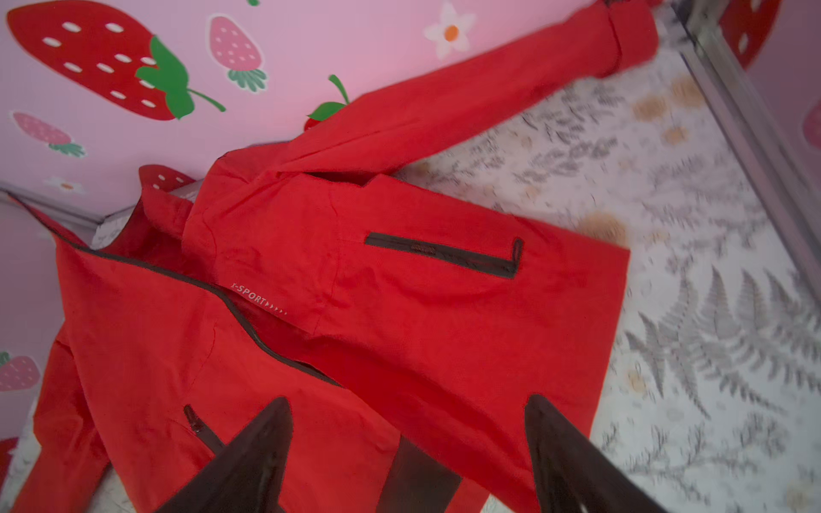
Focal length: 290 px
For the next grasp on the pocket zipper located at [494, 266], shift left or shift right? Right
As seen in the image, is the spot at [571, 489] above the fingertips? No
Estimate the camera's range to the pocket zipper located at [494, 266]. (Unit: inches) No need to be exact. 12 inches
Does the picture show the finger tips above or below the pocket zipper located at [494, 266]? Below
